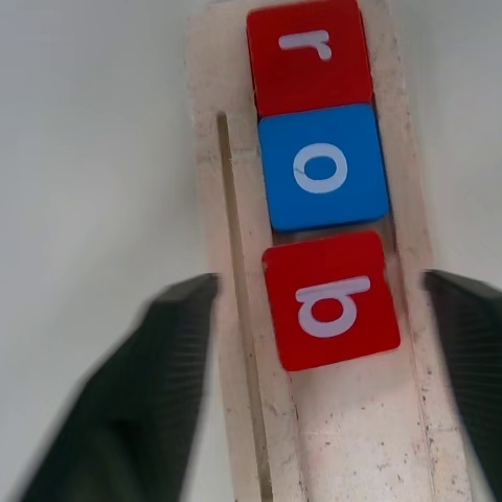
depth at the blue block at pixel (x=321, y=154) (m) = 0.109
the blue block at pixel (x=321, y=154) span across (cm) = 3.1
